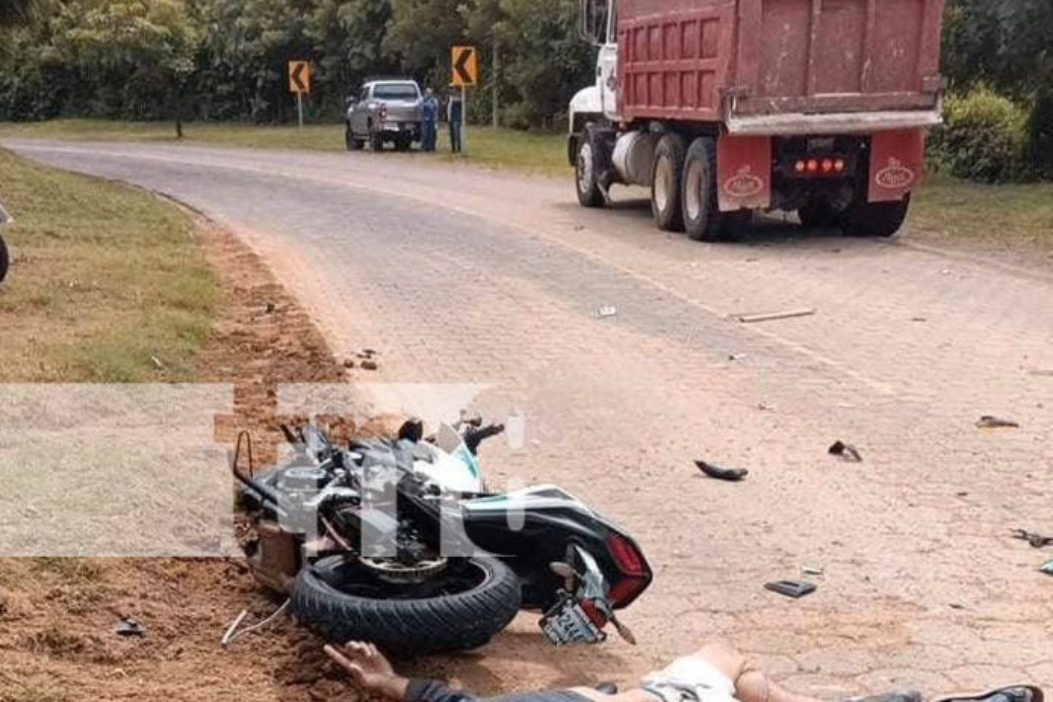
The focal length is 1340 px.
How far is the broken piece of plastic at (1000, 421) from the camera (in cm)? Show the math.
Edge pixels: (974, 423), (1019, 423)
Physical span ≈ 25.2 cm
Span in pixels = 1019 - 974 = 45 px
Distance = focal length × physical span / span in pixels = 1340 × 25.2 / 45 = 750.4 cm
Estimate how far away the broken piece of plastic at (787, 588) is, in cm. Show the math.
Edge pixels: (764, 586), (817, 589)
Physical span ≈ 20.9 cm
Span in pixels = √((817 - 764)² + (589 - 586)²) = 53 px
Distance = focal length × physical span / span in pixels = 1340 × 20.9 / 53 = 528.4 cm
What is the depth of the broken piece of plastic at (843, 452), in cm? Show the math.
Edge pixels: (828, 448), (862, 459)
Physical span ≈ 19.4 cm
Span in pixels = √((862 - 828)² + (459 - 448)²) = 36 px
Distance = focal length × physical span / span in pixels = 1340 × 19.4 / 36 = 722.1 cm
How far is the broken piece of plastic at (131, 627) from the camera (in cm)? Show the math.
Edge pixels: (113, 629), (145, 629)
Physical span ≈ 11.1 cm
Span in pixels = 145 - 113 = 32 px
Distance = focal length × physical span / span in pixels = 1340 × 11.1 / 32 = 464.8 cm
